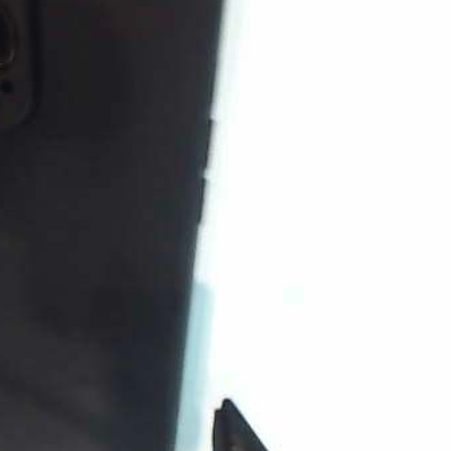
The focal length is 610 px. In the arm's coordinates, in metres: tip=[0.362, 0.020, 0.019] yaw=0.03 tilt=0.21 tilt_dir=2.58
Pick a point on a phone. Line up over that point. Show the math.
Phone: at (40, 230)
Going straight down, the gripper lands at: (140, 266)
Error right in the picture ≈ -0.022 m
Error up in the picture ≈ 0.008 m
Picture right, in the arm's axes = (cos(yaw), sin(yaw)) = (cos(0.03), sin(0.03)) = (1.000, 0.030)
Picture up, in the arm's axes = (-sin(yaw), cos(yaw)) = (-0.030, 1.000)
Move = error right × picture right + error up × picture up = -0.022 × (1.000, 0.030) + 0.008 × (-0.030, 1.000) = (-0.022, 0.007) m
New position = tip + move = (0.362, 0.020) + (-0.022, 0.007) = (0.340, 0.027) m
Length of the move = √((-0.022)² + 0.007²) = 0.023 m
Lined up already (within 0.02 m)? 0.023 ≥ 0.02, so no
